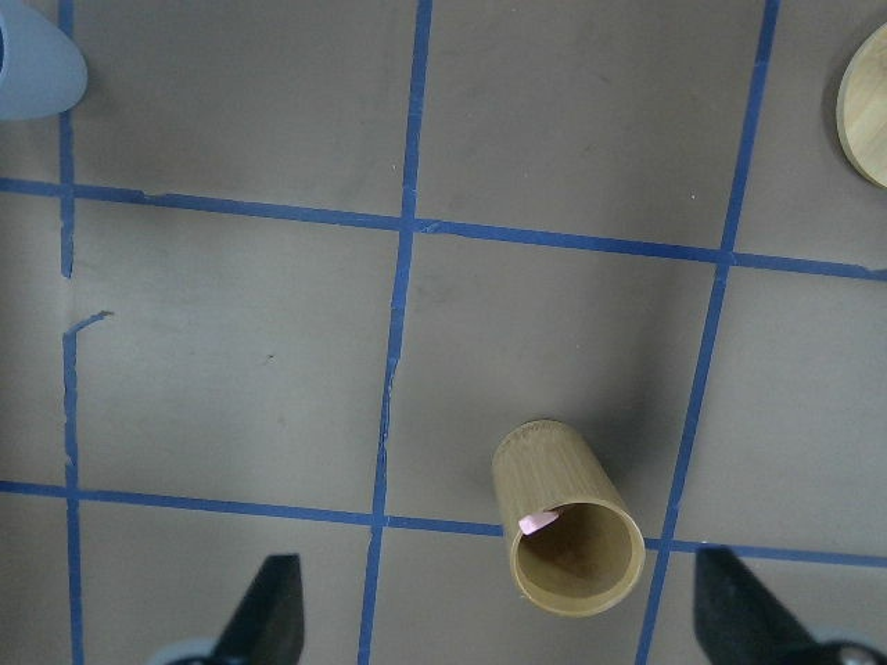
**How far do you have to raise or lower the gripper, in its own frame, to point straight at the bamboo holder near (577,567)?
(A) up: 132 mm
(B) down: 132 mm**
(B)

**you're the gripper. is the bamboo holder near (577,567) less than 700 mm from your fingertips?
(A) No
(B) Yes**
(B)

